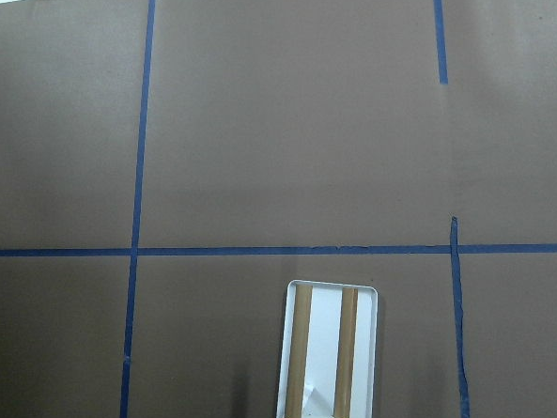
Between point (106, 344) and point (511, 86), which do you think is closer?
point (511, 86)

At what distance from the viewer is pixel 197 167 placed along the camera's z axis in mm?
587

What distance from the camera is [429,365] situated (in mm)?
489

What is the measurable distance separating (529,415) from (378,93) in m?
0.406

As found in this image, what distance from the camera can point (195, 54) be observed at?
619 millimetres

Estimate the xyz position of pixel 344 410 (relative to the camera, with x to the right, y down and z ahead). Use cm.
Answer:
(5.8, 17.8, 38.7)

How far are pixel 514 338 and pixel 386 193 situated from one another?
21.4 cm

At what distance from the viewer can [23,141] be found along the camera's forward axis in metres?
0.649

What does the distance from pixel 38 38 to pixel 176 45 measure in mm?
233

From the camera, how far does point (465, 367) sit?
48.1 centimetres

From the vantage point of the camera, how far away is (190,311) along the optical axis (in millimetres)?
554

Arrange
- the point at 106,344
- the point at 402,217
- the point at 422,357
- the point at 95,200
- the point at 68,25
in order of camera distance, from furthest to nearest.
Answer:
the point at 68,25, the point at 95,200, the point at 106,344, the point at 402,217, the point at 422,357

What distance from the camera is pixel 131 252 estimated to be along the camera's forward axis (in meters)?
0.584

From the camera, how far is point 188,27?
630 mm

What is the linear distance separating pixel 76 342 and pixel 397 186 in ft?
1.508

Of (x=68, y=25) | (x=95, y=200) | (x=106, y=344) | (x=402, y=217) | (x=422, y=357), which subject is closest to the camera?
(x=422, y=357)

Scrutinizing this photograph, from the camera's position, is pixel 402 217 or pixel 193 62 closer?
pixel 402 217

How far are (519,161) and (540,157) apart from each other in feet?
0.076

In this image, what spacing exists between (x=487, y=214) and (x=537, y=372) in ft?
0.584

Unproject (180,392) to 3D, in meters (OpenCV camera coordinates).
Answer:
(-0.120, 0.225, 0.538)

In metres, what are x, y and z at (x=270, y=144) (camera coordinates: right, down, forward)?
(-0.010, -0.085, 0.573)

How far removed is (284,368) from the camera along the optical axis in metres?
0.516

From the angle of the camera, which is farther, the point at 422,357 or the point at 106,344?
the point at 106,344
